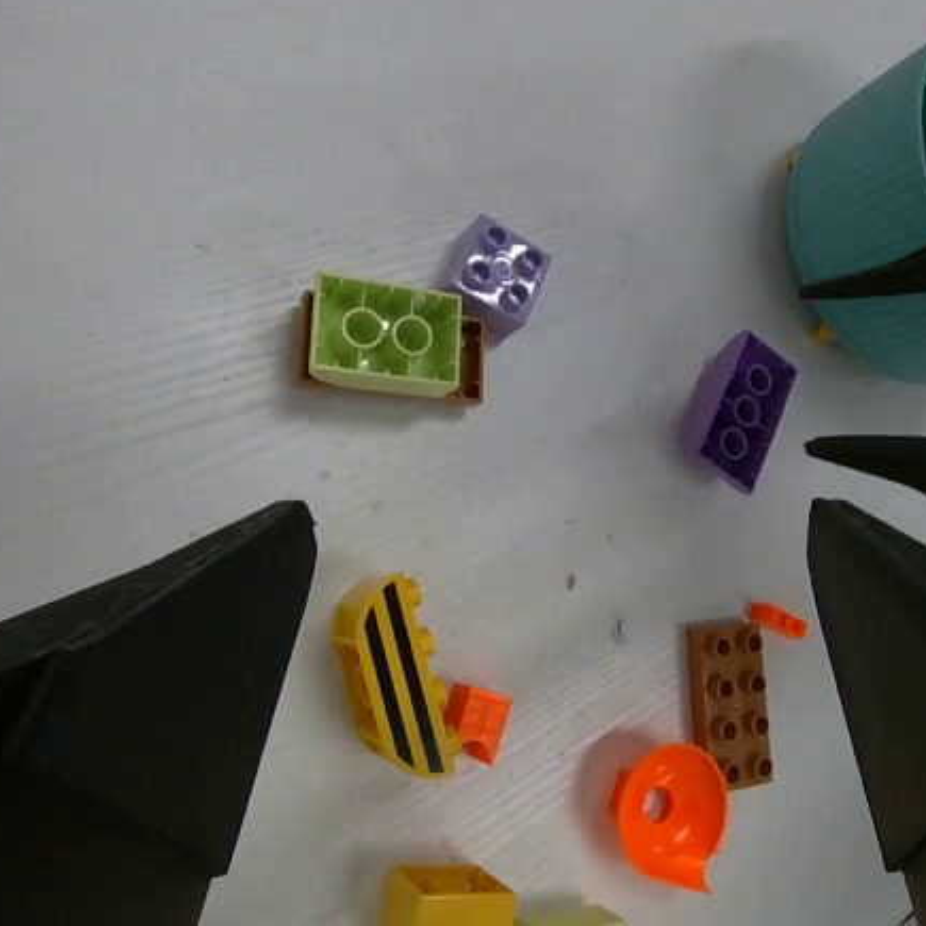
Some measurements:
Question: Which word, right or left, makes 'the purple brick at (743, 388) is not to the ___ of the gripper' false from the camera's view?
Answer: right

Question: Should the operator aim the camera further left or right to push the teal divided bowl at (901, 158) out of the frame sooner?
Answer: left

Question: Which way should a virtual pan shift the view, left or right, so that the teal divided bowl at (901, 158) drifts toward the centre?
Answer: right

